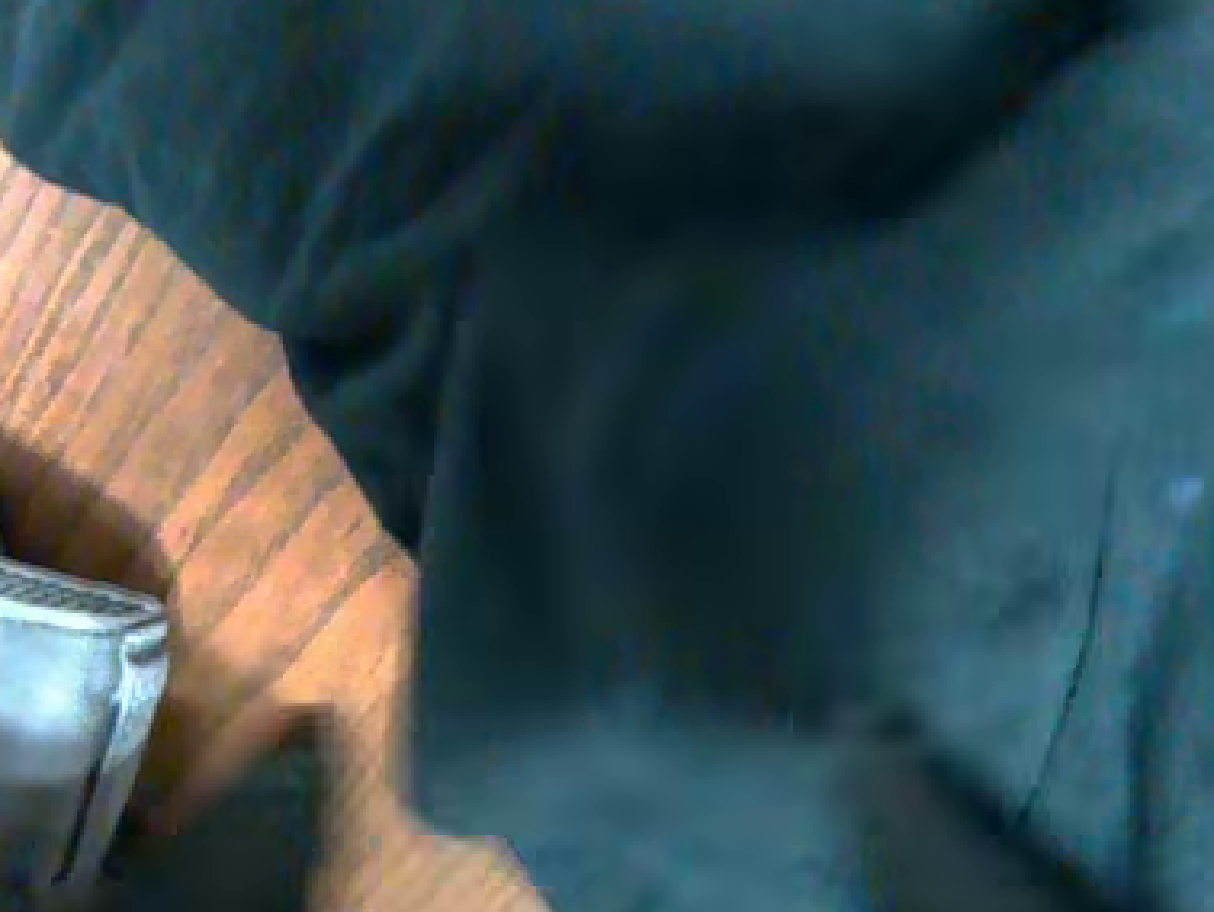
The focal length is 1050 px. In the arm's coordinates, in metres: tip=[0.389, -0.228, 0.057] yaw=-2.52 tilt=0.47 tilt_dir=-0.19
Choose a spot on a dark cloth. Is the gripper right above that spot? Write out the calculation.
Dark cloth: pixel (846, 290)
Spot straight below the gripper: (723, 574)
Offset right in the image ≈ 0.016 m
Offset up in the image ≈ 0.041 m
Image right, in the arm's axes = (cos(yaw), sin(yaw)) = (cos(-2.52), sin(-2.52)) = (-0.813, -0.582)
Image up, in the arm's axes = (-sin(yaw), cos(yaw)) = (0.582, -0.813)
Move = offset right * image right + offset up * image up = 0.016 * (-0.813, -0.582) + 0.041 * (0.582, -0.813) = (0.011, -0.043) m
New position = tip + move = (0.389, -0.228) + (0.011, -0.043) = (0.400, -0.271) m
Length of the move = sqrt(0.011^2 + (-0.043)^2) = 0.044 m
Lined up (within 0.02 m)? 0.044 >= 0.02, so no
